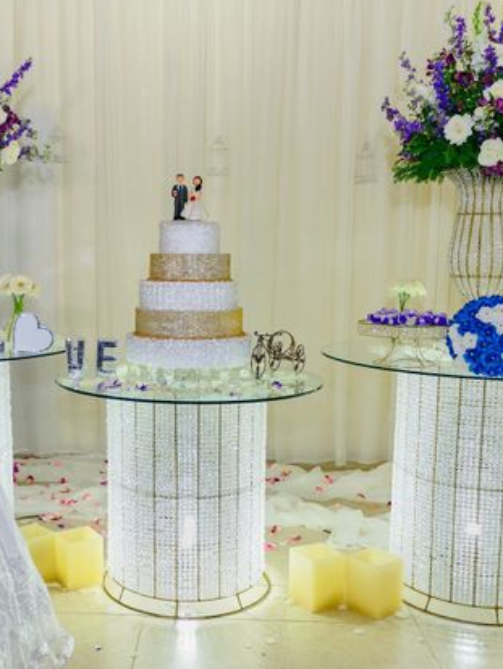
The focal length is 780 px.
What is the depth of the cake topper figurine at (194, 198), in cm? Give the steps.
Edges: (194, 175), (194, 220)
True span ≈ 20.3 cm
Apparent span = 220 − 175 = 45 px
Depth = focal length × true span ÷ apparent span = 780 × 20.3 ÷ 45 = 351.9 cm
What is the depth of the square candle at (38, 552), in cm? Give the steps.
Edges: (29, 522), (54, 582)
True span ≈ 30.6 cm
Apparent span = √((54 − 29)² + (582 − 522)²) = 65 px
Depth = focal length × true span ÷ apparent span = 780 × 30.6 ÷ 65 = 367.2 cm
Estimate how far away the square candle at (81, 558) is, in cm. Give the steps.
Edges: (78, 526), (78, 590)
True span ≈ 29.7 cm
Apparent span = 590 − 526 = 64 px
Depth = focal length × true span ÷ apparent span = 780 × 29.7 ÷ 64 = 362.0 cm
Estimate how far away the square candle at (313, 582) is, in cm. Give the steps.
Edges: (317, 543), (317, 612)
True span ≈ 30.8 cm
Apparent span = 612 − 543 = 69 px
Depth = focal length × true span ÷ apparent span = 780 × 30.8 ÷ 69 = 348.2 cm
